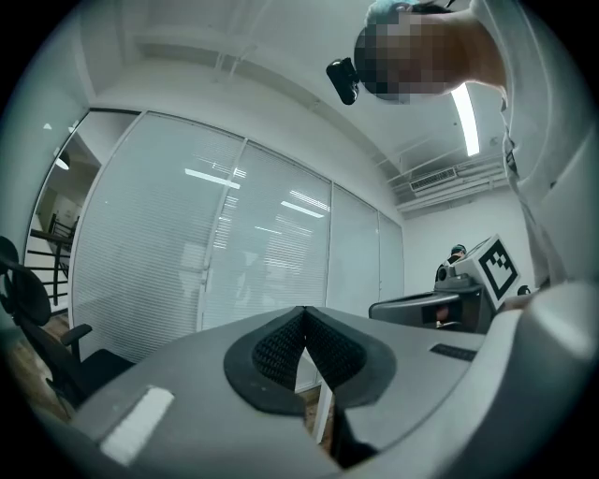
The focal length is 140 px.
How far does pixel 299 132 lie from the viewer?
5.107 ft

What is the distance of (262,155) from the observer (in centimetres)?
124.2

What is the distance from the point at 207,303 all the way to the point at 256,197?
2.960 ft

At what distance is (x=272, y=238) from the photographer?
3.815 ft

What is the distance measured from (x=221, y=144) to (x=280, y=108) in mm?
1082

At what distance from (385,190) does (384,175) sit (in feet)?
1.421

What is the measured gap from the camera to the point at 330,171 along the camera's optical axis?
1.717 m

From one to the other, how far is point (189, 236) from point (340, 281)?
1.449 meters

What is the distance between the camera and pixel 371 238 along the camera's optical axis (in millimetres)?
1958

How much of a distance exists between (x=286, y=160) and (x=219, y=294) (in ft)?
4.569

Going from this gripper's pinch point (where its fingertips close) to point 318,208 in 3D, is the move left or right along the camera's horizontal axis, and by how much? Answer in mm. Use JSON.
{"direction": "right", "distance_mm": 184}

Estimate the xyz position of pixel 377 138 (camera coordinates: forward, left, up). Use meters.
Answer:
(1.899, -1.283, 1.684)

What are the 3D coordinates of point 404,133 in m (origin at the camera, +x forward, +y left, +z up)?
(1.649, -1.675, 1.716)

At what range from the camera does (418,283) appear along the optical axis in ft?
7.283

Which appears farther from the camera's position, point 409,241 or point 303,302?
point 409,241

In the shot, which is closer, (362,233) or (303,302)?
(303,302)

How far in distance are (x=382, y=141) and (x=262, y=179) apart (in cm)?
217.5

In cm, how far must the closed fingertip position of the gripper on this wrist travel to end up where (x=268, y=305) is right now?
107.3

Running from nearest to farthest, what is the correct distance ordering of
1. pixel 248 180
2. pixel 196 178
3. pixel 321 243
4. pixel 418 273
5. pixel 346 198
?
1. pixel 196 178
2. pixel 248 180
3. pixel 321 243
4. pixel 346 198
5. pixel 418 273

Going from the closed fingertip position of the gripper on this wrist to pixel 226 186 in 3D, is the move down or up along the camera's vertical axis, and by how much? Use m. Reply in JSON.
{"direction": "up", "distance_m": 0.478}

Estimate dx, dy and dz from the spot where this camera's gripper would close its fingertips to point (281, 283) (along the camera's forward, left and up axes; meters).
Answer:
(1.022, 0.171, -0.309)

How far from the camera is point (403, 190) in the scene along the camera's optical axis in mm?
2824

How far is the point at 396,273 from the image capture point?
225.3 cm

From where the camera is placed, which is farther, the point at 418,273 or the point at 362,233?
the point at 418,273

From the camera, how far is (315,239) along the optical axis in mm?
1401

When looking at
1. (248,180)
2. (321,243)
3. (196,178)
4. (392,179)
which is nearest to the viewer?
(196,178)

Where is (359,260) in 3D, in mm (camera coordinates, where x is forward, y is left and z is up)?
(1720, -754, -273)
